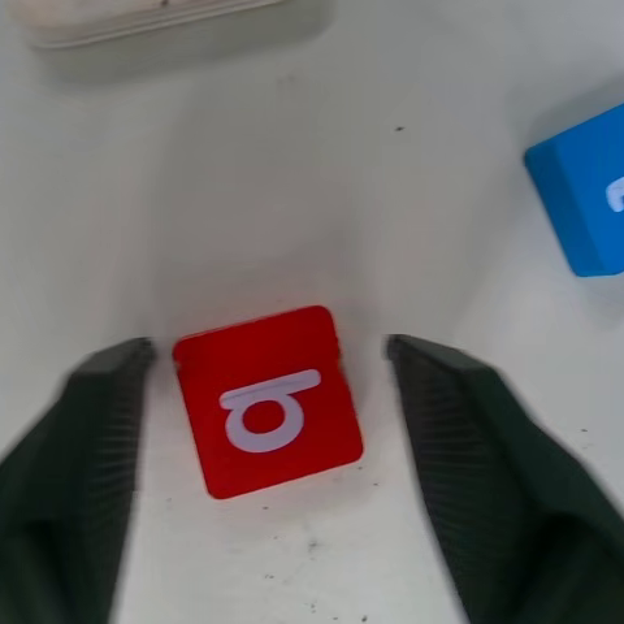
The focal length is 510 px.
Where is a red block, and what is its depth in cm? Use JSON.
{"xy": [271, 408], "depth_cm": 9.8}
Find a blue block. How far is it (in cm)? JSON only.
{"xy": [599, 174], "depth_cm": 10.5}
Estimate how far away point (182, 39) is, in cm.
10.4
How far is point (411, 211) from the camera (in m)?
0.110
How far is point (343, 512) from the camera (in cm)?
10.6
